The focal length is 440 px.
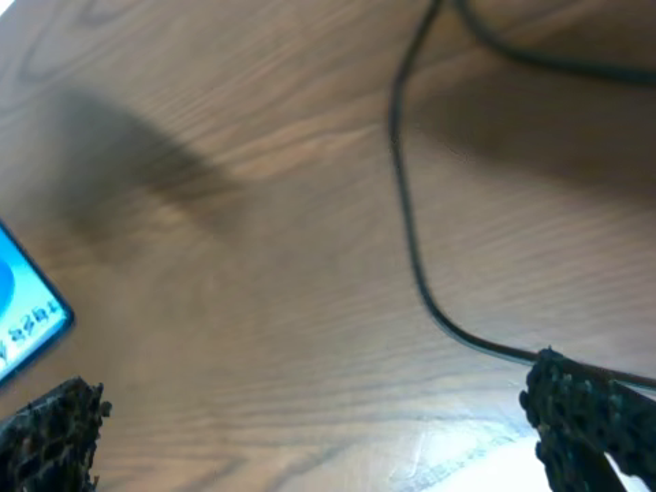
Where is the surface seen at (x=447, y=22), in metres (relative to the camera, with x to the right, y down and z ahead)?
(0.070, -0.131, 0.263)

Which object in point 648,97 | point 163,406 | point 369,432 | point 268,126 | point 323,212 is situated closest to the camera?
point 648,97

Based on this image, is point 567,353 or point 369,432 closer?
point 567,353

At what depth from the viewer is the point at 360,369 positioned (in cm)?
27.3

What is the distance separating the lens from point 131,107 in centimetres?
38.0

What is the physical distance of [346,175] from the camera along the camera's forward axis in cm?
28.5

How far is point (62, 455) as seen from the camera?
80mm

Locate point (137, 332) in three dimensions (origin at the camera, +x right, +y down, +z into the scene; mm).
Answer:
(-159, 73, 360)

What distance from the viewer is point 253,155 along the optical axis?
1.045ft

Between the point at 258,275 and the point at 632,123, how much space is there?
22.8 centimetres

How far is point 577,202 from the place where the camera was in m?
0.229

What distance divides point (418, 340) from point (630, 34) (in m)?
0.187

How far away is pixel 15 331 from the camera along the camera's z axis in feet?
0.625

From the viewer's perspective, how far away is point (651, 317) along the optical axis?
0.213m

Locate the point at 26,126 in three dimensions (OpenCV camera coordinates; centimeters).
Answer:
(-32.6, -12.9, 45.3)

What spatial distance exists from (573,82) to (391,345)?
0.170 metres

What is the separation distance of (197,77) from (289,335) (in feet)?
0.710

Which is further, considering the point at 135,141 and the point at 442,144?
the point at 135,141

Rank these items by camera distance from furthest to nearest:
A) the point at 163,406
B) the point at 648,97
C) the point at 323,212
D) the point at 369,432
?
the point at 163,406, the point at 323,212, the point at 369,432, the point at 648,97

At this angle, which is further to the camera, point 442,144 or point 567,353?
point 442,144

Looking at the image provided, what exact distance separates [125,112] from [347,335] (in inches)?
11.08

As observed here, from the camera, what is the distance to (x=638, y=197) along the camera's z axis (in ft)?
0.715

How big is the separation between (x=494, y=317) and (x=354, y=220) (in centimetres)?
9.8
